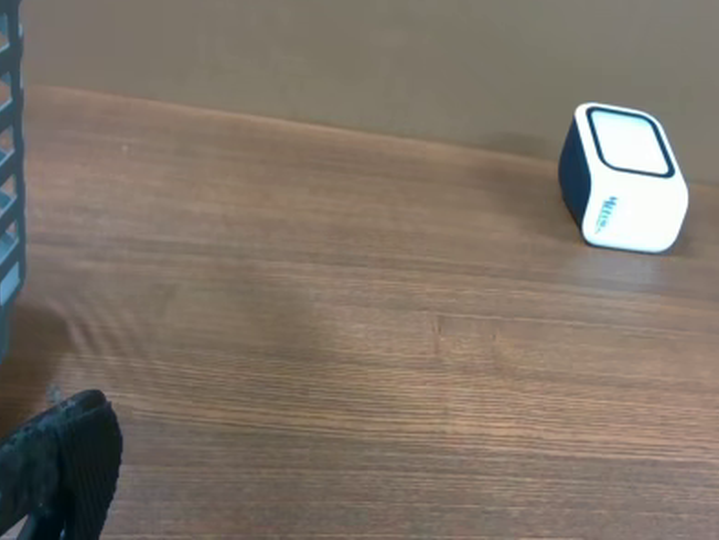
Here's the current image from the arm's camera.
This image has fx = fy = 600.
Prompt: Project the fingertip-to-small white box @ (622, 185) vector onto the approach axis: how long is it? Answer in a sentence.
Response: It's 0.375 metres.

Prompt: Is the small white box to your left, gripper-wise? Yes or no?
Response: no

